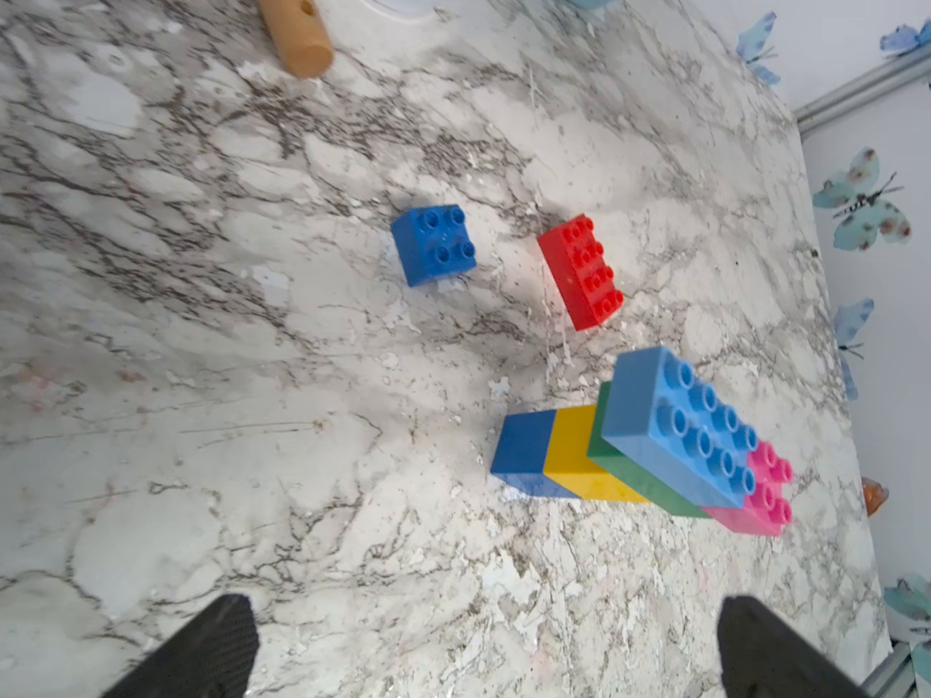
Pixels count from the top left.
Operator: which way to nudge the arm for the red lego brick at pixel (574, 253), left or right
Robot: right
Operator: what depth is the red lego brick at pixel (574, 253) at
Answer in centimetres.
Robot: 30.4
